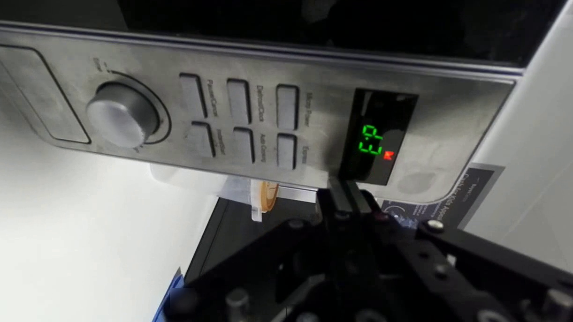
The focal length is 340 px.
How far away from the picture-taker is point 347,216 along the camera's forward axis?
128 mm

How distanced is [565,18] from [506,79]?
21.90 inches

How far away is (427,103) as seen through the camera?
0.441 feet

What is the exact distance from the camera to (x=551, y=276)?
10.0 cm

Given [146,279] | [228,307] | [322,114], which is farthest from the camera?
[146,279]

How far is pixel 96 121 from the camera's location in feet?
0.542

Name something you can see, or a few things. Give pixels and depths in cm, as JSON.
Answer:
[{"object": "round knob", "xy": [122, 114], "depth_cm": 15.8}, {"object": "lit display", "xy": [381, 133], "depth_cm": 15.0}]

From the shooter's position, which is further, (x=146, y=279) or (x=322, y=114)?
(x=146, y=279)

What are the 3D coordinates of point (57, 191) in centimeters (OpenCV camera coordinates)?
(-17.2, 2.3, 25.8)

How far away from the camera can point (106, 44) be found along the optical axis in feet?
0.476

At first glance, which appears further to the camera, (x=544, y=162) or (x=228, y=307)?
(x=544, y=162)

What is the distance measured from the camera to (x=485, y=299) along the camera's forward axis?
0.268 ft

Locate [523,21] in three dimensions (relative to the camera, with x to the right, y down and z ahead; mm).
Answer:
(72, -43, 105)

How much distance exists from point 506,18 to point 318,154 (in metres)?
0.091

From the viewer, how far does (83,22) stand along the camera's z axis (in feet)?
0.458

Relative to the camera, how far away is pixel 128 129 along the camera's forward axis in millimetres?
165

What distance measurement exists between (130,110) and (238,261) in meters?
0.097

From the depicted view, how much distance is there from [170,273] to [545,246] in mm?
773
